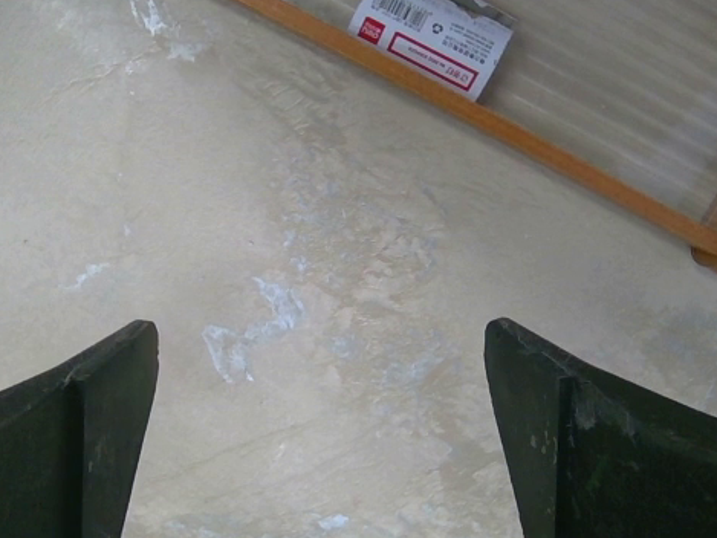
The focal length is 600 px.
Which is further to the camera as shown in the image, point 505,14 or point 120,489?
point 505,14

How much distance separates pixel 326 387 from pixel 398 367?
0.130 ft

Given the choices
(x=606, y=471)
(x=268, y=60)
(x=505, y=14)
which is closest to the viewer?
(x=606, y=471)

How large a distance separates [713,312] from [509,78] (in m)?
0.17

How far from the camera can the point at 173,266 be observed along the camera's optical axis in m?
0.31

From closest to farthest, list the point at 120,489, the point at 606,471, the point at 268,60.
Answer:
1. the point at 606,471
2. the point at 120,489
3. the point at 268,60

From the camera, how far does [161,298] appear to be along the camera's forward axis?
309 millimetres

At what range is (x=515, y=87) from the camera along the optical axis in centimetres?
30.1

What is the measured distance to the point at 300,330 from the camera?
315 millimetres

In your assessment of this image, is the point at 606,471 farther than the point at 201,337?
No

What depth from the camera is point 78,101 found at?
0.29 m

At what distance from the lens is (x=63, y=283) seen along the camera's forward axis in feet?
1.00

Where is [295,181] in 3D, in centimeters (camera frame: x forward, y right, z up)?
(30.4, -3.2, 4.5)

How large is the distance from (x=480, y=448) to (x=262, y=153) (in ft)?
0.64

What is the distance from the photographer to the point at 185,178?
30.1 centimetres

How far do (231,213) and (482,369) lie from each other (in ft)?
0.51

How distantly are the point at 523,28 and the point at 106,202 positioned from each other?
8.91 inches

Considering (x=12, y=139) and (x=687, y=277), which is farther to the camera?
(x=687, y=277)

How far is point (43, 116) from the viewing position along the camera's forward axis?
0.29m

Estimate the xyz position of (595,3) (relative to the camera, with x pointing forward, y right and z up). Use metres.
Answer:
(0.297, 0.116, 0.130)

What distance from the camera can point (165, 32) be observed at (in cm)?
29.0

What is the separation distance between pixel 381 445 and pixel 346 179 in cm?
14.4

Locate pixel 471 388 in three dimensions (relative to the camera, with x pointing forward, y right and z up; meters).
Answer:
(0.325, 0.060, -0.064)
